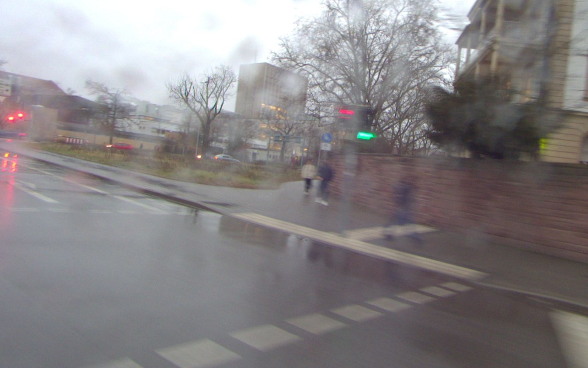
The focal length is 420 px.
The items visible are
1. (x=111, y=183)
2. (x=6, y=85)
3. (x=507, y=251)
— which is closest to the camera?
(x=507, y=251)

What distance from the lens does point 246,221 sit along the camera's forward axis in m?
11.5

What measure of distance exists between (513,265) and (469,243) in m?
2.31

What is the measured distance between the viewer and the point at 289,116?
41160 mm

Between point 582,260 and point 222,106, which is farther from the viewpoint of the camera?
point 222,106

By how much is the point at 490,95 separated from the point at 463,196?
3621 mm

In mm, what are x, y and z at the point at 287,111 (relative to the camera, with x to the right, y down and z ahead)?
(-600, -6520, 39370)

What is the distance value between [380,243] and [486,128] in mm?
4321

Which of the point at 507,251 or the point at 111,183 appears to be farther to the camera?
the point at 111,183

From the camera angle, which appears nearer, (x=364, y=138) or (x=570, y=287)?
(x=570, y=287)

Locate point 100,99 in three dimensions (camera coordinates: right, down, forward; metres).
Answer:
(-25.97, -10.96, 59.25)

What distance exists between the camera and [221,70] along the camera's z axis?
47781 millimetres

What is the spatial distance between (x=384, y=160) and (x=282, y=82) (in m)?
22.1

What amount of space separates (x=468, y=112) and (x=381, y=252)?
15.1 feet

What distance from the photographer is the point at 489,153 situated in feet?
40.0

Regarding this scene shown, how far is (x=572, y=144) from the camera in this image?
23.3 meters

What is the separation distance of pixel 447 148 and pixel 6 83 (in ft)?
127

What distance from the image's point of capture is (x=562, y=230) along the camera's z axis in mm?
10293

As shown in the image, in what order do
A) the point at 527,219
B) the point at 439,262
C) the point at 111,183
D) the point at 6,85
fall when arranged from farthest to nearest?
1. the point at 6,85
2. the point at 111,183
3. the point at 527,219
4. the point at 439,262

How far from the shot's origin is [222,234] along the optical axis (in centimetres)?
898

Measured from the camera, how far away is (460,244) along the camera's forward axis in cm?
1090

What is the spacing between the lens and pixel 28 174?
1535 inches

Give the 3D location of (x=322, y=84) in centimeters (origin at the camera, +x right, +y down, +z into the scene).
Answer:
(236, -798, 3462)
